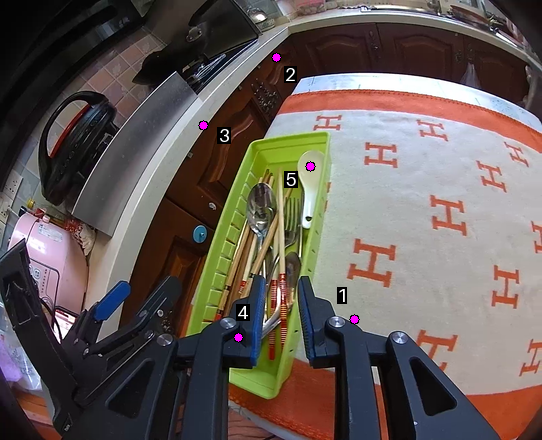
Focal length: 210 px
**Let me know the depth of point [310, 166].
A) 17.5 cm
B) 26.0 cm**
B)

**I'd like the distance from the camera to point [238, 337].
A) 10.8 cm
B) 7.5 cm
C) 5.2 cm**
B)

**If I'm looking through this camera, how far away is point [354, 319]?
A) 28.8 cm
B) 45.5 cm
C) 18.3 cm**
C)

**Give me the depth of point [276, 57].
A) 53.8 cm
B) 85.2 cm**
A)

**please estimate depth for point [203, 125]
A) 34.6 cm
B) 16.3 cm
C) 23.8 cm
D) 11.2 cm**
A)

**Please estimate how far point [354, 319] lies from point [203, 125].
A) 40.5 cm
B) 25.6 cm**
A)

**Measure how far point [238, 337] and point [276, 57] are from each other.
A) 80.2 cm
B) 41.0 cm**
A)

